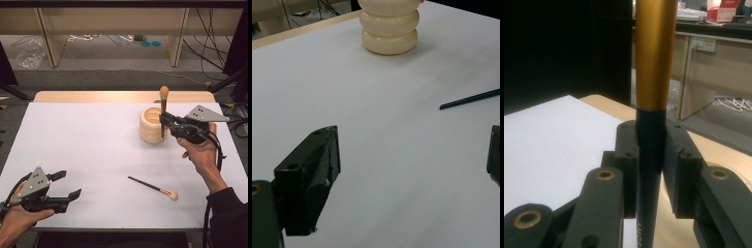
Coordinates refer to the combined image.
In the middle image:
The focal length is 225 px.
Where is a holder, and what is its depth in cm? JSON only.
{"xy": [390, 26], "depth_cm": 35.3}
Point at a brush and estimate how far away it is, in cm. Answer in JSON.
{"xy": [488, 94], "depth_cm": 30.7}
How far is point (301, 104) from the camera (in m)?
0.292
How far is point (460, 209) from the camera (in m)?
0.194
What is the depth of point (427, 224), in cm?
18.4
